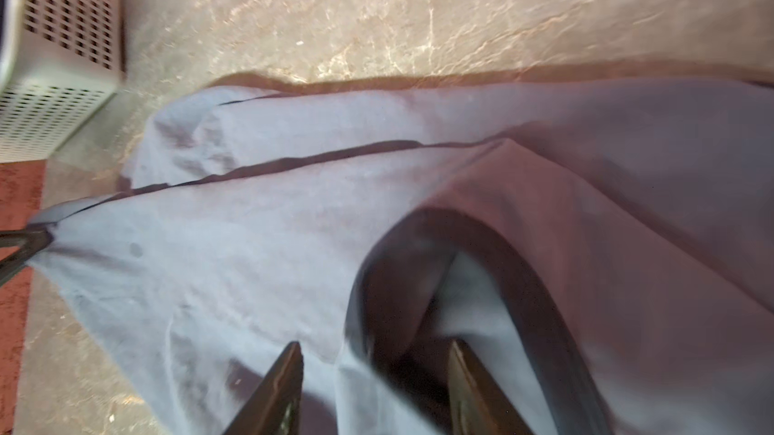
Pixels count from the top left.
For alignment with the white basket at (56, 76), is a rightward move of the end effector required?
no
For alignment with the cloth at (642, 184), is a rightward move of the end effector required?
yes
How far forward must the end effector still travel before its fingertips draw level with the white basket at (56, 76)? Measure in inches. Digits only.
11.2
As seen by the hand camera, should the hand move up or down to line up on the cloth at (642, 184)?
up
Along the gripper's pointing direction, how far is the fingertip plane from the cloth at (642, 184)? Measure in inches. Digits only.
2.0
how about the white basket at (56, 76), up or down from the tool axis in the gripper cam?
up
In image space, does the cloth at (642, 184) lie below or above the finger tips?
above
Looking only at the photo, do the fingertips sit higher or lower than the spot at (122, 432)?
higher
